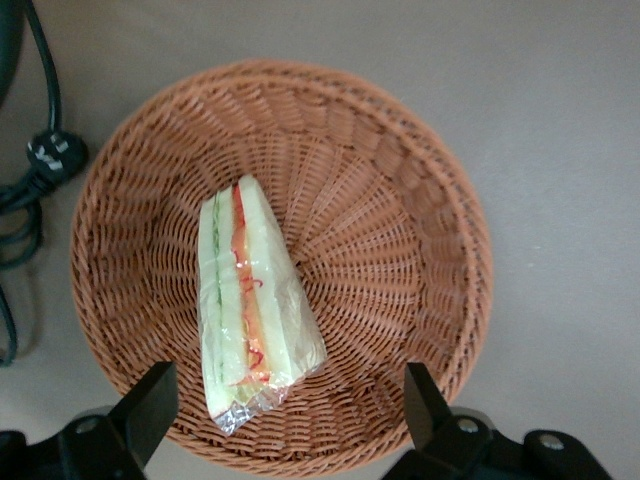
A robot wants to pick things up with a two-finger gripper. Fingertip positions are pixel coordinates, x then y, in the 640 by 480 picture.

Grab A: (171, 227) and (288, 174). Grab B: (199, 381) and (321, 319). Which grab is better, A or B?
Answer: B

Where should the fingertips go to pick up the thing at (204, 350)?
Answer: [[185, 353], [306, 287]]

